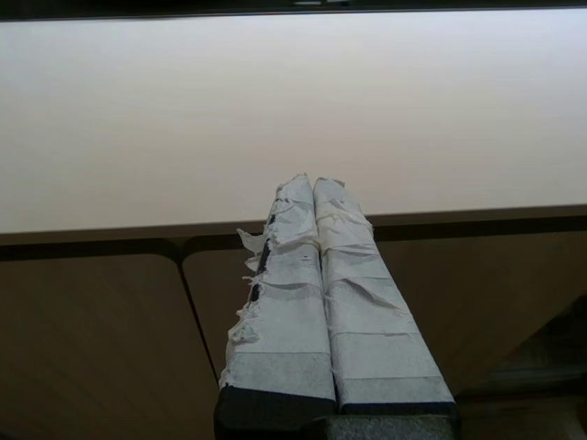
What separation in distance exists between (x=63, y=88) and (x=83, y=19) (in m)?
0.110

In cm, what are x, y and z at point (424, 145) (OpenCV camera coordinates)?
(10.6, -6.1, 37.4)

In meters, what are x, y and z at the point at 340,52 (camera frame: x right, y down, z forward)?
(0.045, -0.162, 0.441)

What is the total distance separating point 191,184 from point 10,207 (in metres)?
0.133

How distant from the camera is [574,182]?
0.358 m

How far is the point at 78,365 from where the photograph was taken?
541 mm

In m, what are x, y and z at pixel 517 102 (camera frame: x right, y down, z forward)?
(0.199, -0.104, 0.411)

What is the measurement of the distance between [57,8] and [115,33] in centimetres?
8.4

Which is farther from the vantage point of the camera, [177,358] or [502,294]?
[177,358]

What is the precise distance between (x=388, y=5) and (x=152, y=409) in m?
0.682

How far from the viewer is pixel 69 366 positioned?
53.9cm

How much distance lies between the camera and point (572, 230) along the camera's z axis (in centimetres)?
37.4

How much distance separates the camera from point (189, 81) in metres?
0.408

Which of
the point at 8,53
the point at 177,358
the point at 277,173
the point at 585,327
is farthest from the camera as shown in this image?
the point at 585,327

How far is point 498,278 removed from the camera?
428 mm

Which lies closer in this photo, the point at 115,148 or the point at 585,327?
the point at 115,148

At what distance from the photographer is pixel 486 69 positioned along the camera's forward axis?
1.434 ft

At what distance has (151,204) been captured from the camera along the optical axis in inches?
12.94

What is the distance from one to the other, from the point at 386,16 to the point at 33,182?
37.8cm

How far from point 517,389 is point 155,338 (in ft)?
2.927

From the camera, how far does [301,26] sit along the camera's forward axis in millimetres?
463

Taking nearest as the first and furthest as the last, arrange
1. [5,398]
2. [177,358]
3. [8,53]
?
[8,53], [177,358], [5,398]

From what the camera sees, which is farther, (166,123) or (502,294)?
(502,294)
